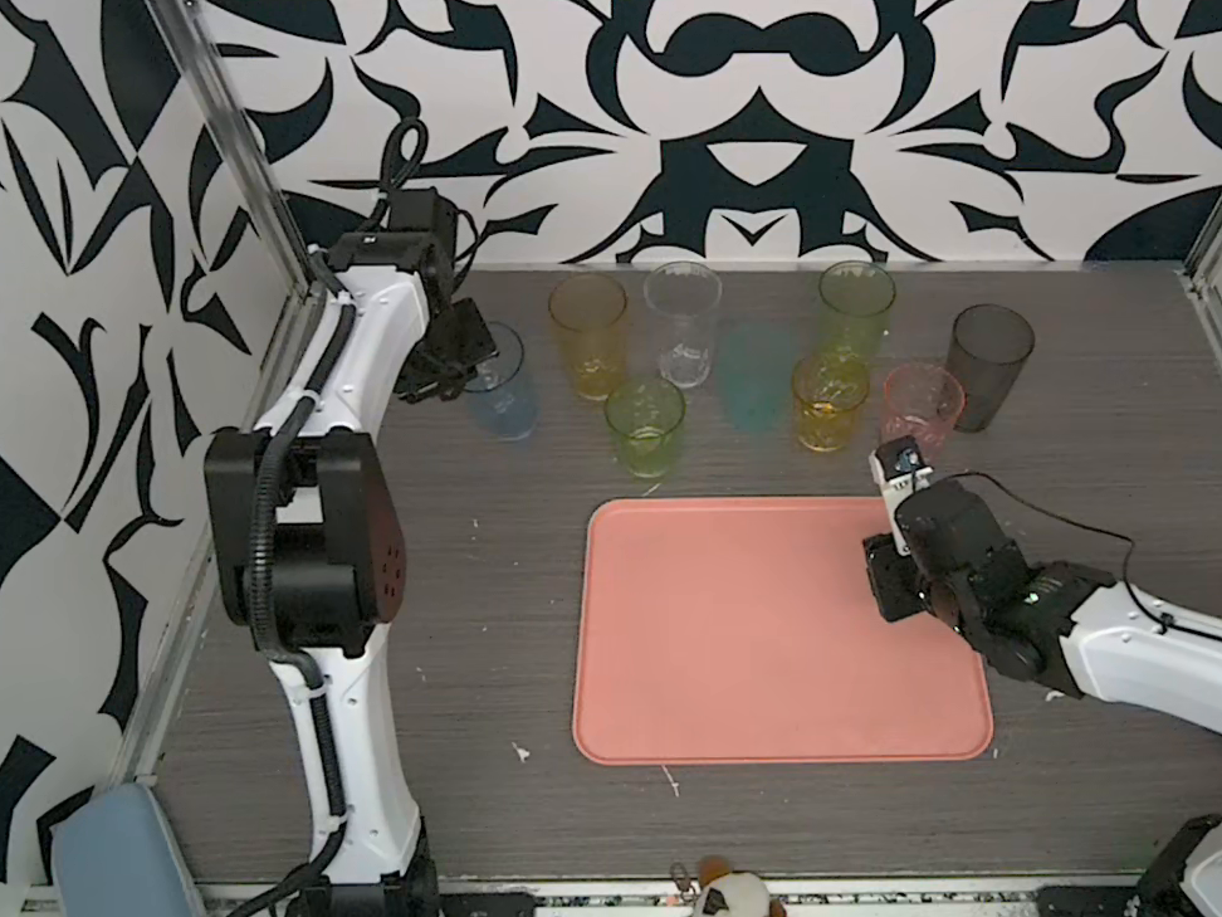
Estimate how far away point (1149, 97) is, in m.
1.10
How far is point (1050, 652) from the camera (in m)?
0.62
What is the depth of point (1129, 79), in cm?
108.4
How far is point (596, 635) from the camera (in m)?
0.94
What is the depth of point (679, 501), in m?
1.02
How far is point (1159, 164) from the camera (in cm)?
116.8
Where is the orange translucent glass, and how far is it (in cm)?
(590, 306), 101.6 cm
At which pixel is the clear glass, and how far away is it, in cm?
(682, 298), 103.8 cm
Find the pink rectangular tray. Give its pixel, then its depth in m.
(761, 640), 0.913 m
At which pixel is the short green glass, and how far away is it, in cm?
(645, 413), 106.4 cm
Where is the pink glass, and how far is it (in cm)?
(919, 401), 104.7 cm
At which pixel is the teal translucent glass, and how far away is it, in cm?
(756, 380), 101.5 cm
